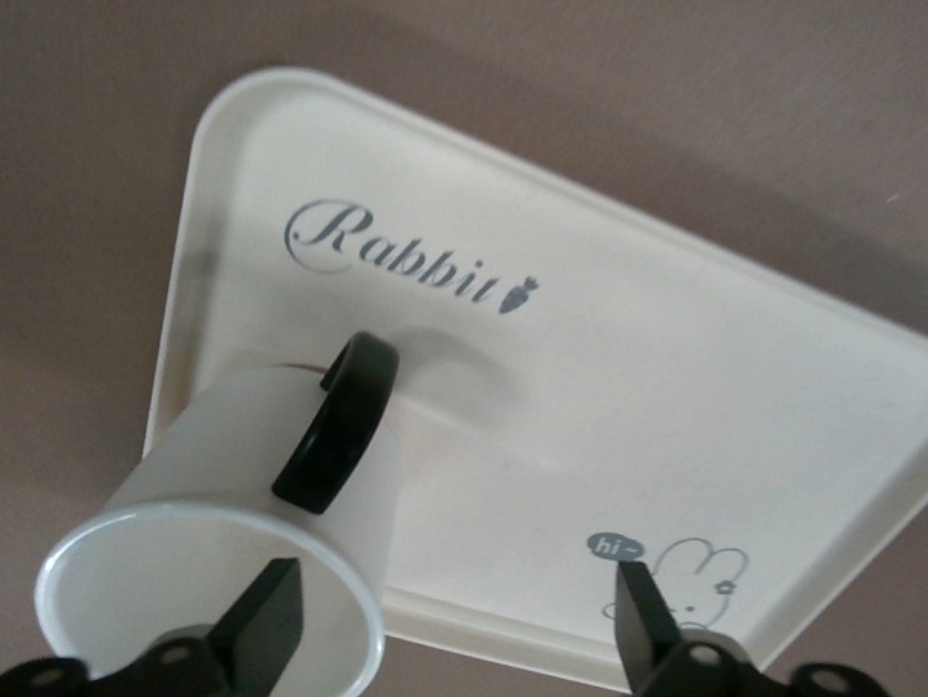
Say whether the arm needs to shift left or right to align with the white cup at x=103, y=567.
Left.
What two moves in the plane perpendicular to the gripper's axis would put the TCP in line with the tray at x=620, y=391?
Right by 59 millimetres, up by 50 millimetres.
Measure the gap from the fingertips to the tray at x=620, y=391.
104 millimetres.
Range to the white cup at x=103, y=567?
168 millimetres.
